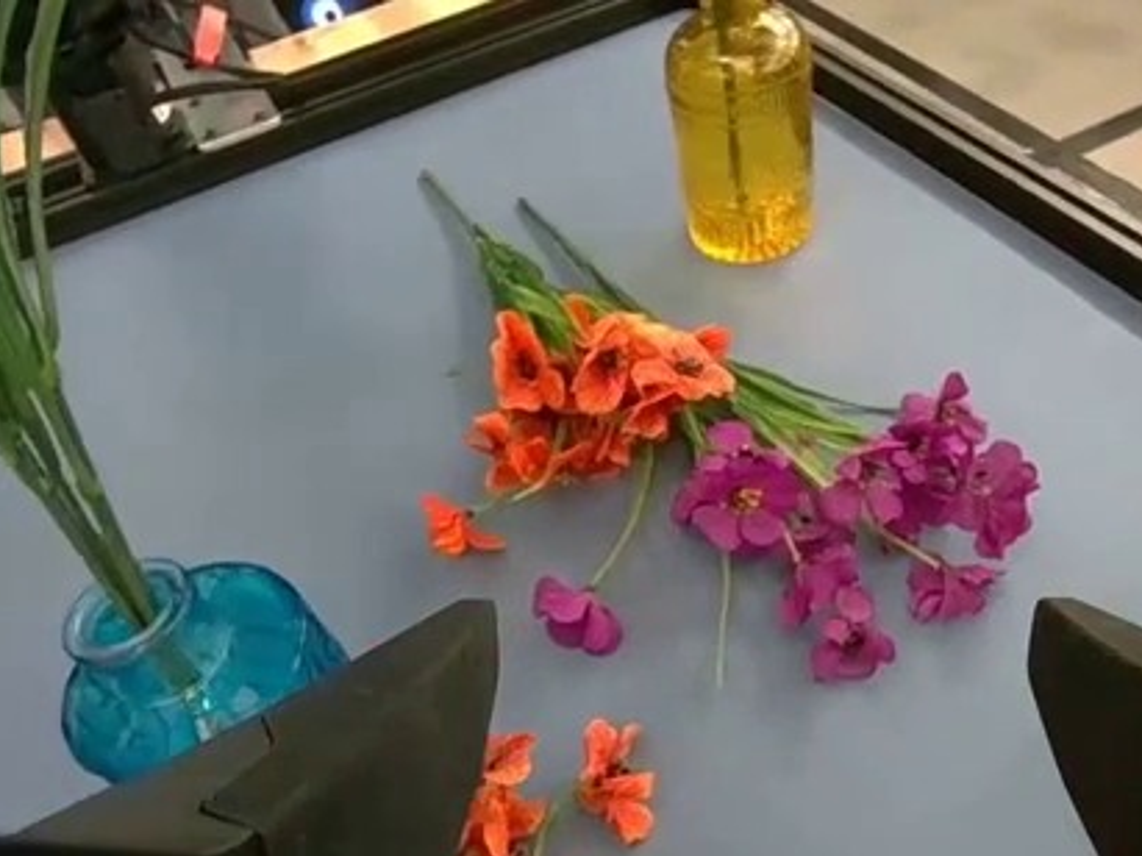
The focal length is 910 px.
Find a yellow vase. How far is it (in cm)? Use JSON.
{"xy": [740, 45], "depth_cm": 37.2}
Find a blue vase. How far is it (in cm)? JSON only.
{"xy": [170, 682], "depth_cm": 21.4}
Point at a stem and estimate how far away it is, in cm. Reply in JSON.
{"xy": [646, 473], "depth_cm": 35.4}
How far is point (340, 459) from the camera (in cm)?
38.7
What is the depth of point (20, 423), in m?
0.18
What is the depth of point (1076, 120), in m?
2.02
